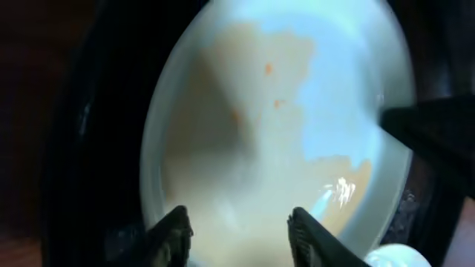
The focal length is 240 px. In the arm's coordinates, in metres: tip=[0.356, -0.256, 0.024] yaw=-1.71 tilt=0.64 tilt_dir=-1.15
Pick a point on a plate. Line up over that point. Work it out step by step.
Plate: at (297, 110)
Going straight down, the gripper lands at: (204, 193)
Error right in the picture ≈ 0.056 m
Error up in the picture ≈ 0.041 m
Picture right, in the arm's axes = (cos(yaw), sin(yaw)) = (cos(-1.71), sin(-1.71)) = (-0.139, -0.990)
Picture up, in the arm's axes = (-sin(yaw), cos(yaw)) = (0.990, -0.139)
Move = error right × picture right + error up × picture up = 0.056 × (-0.139, -0.990) + 0.041 × (0.990, -0.139) = (0.033, -0.061) m
New position = tip + move = (0.356, -0.256) + (0.033, -0.061) = (0.389, -0.317) m
Length of the move = √(0.033² + (-0.061)²) = 0.069 m
Lined up before moving (within 0.02 m)? 0.069 ≥ 0.02, so no
